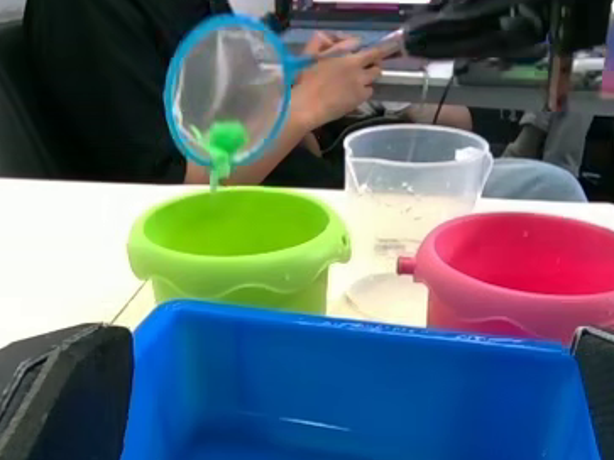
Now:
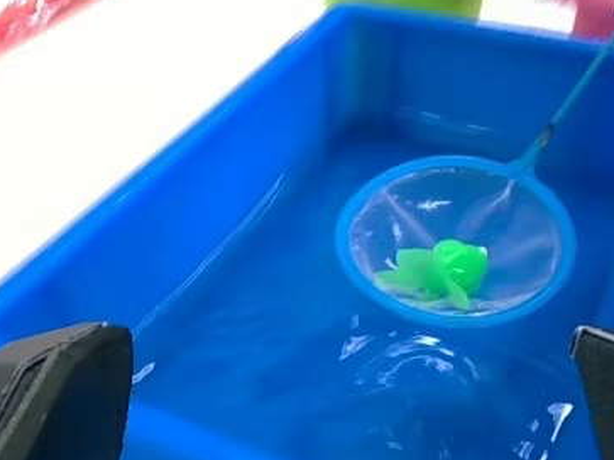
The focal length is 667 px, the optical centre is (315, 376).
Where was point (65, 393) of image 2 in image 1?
on the gripper
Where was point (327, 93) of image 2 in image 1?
[165, 404]
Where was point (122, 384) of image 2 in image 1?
on the gripper
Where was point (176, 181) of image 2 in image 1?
out of view
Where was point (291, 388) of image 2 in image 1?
out of view
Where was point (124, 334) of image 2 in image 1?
on the gripper
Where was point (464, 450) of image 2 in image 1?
out of view
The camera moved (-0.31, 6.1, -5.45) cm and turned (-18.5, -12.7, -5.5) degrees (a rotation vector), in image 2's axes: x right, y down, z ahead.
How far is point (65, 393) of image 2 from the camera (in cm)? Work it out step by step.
Same point in image 1: it moves with the camera, so can't triangulate
Depth ≈ 6.8 cm
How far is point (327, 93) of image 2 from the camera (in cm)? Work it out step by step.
Same point in image 1: (165, 404)
Lens distortion: small
Corrected for the turn = (165, 404) rotated by (18.5, 12.7, 5.5) degrees = (322, 177)
Disparity in y = 177 − 93 = 84 px
Pixels from centre = 177 − 376 = -199 px
Depth = (focal length × move down − pixels from centre × move ahead) ÷ disparity = (667 × 6.1 − (-199) × (-5.45)) ÷ 84 = (4068.7 − 1084.55) ÷ 84 = 2984.15 ÷ 84 = 35.5 cm
